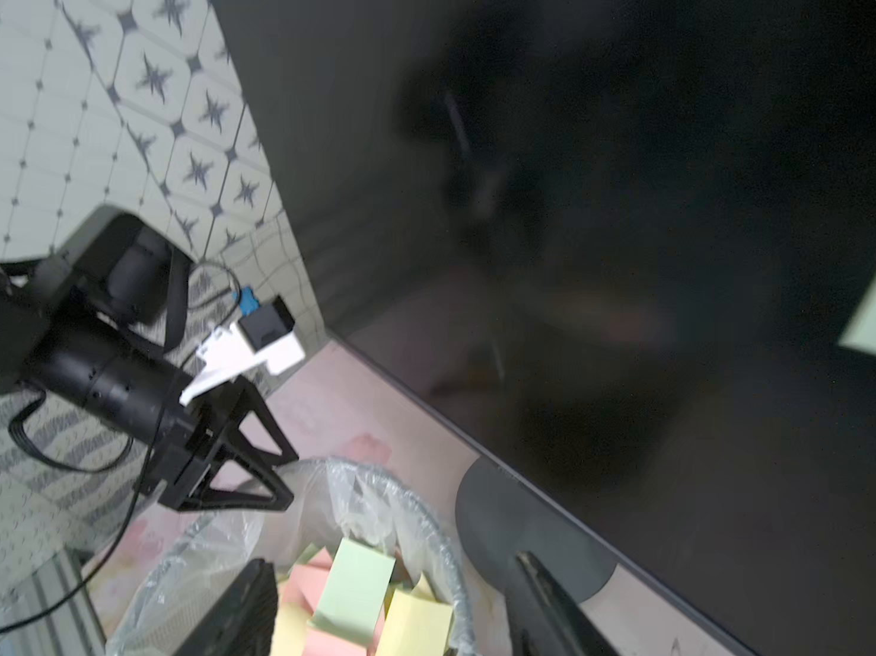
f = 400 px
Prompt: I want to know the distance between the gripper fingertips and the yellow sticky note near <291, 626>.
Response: 287 mm

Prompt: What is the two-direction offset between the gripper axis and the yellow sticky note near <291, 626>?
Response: left: 78 mm, down: 243 mm

